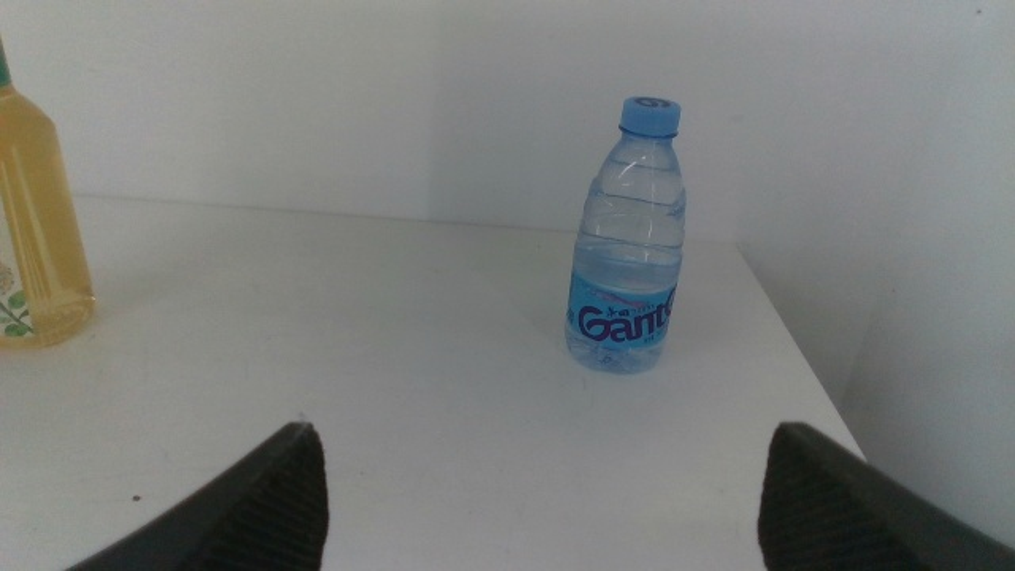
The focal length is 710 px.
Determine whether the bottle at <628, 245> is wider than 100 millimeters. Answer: no
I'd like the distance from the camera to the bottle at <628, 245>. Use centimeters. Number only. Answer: 40.6
